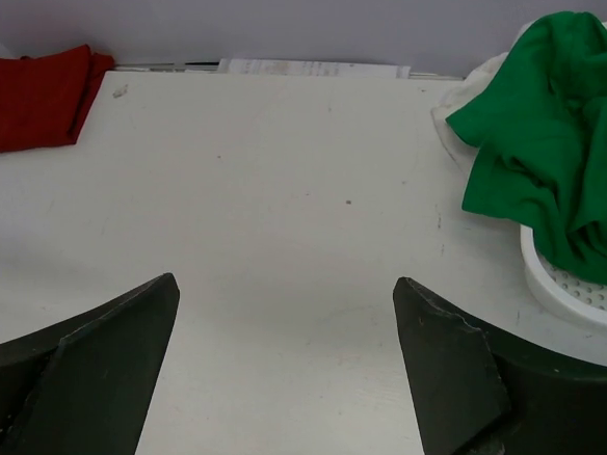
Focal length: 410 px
### I want to know how far the surface at [485, 384] is from the camera. (in inches) Roughly is fine. Write numbers in words.
three inches

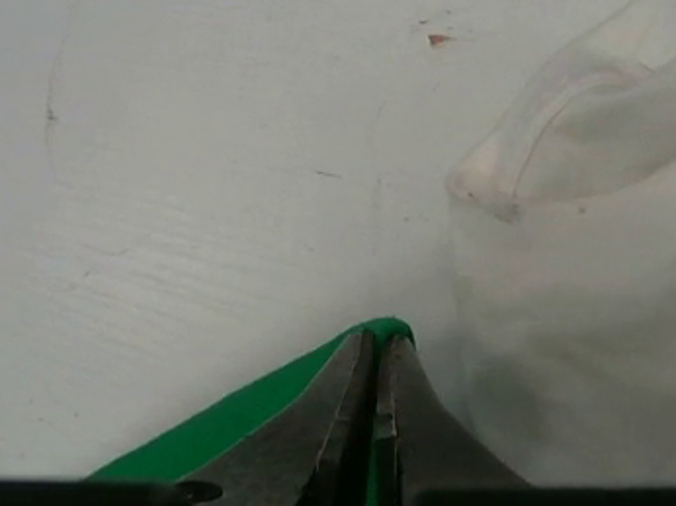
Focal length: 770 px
### I want to know how far the surface at [399, 129] is from the camera. (in inches) Roughly is fine. Write numbers in words.
eight inches

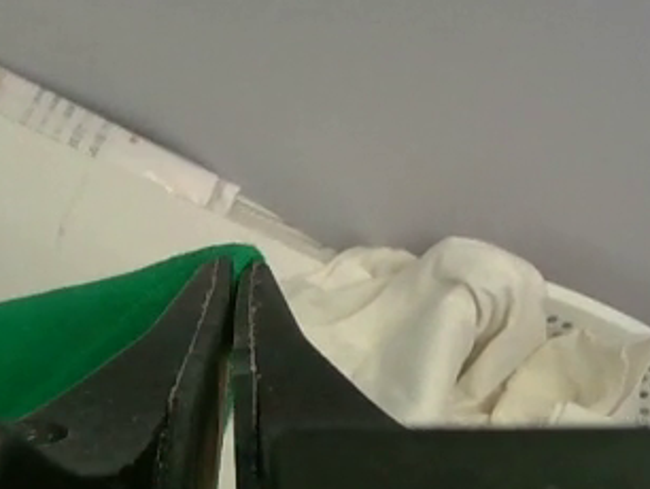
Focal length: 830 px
### I want to know how far the surface at [347, 66] is from the camera. (in inches) Roughly is fine. Write numbers in words.
twenty inches

